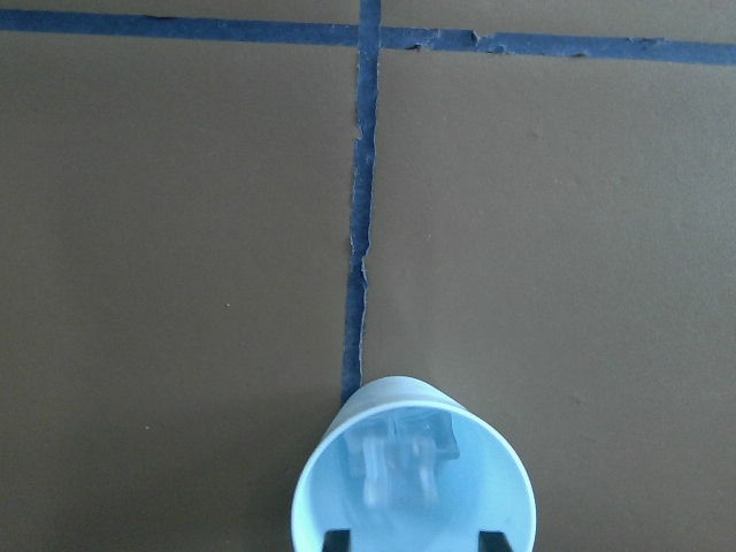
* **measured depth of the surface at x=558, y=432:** 25.0 cm
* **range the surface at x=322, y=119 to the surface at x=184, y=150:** 6.5 cm
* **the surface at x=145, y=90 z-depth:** 24.2 cm
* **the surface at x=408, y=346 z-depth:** 24.8 cm
